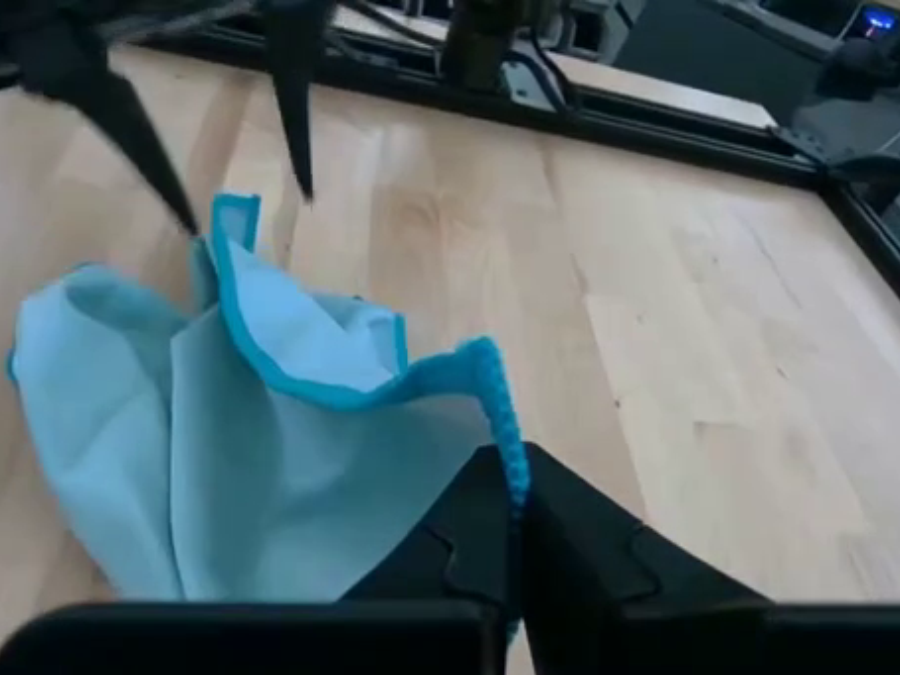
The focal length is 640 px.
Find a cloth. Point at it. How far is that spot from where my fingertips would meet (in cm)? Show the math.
Where the fingertips would meet: pixel (504, 469), depth ≈ 10.9 cm
Cloth: pixel (252, 444), depth ≈ 25.2 cm
Forward = object depth - fingertip depth = 25.2 - 10.9 = 14.3 cm
Right of the fingertips ≈ -8.5 cm
Down from the fingertips ≈ 1.4 cm
Straight-line distance = sqrt(forward^2 + right^2 + down^2) = sqrt(14.3^2 + (-8.5)^2 + 1.4^2) = 16.7 cm
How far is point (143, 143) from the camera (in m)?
0.252
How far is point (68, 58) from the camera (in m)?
0.222
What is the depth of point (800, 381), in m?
0.420
